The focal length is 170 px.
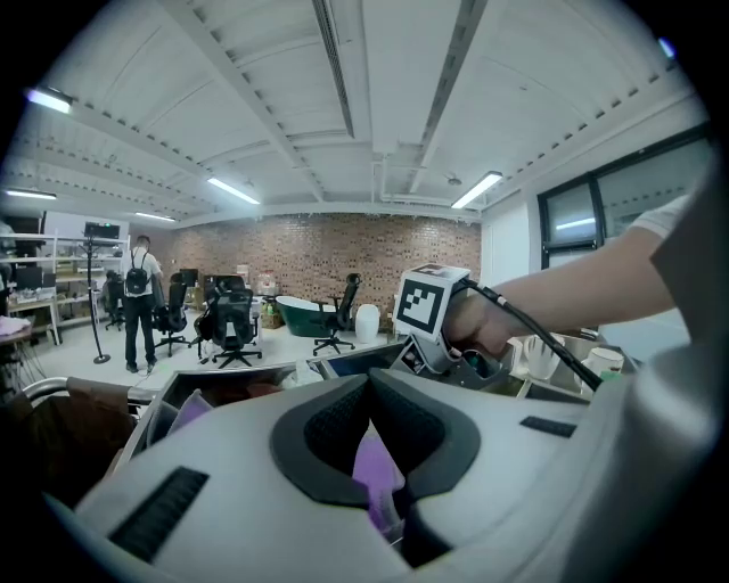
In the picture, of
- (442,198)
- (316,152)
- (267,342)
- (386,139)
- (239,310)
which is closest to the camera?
(386,139)

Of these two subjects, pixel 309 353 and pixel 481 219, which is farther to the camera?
pixel 481 219

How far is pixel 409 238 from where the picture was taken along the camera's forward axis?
3393mm

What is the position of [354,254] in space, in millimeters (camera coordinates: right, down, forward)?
(-235, -693, 3447)

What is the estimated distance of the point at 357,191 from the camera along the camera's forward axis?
3.255m

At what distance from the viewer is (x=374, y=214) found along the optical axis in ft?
11.063

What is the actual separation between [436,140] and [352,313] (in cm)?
315.2

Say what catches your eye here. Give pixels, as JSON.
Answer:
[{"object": "purple packet", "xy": [375, 478]}]

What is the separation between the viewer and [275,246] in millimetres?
3462

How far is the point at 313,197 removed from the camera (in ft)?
11.053

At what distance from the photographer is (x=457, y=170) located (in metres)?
2.196

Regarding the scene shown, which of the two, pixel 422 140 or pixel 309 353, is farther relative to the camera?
pixel 309 353

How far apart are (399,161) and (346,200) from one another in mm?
1493

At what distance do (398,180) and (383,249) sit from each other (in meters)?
1.339

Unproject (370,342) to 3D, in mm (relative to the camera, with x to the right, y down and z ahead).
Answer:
(77, 954, 2991)

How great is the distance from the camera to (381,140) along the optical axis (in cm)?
140.9

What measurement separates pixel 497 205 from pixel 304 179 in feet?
11.522

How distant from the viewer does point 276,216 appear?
11.229ft
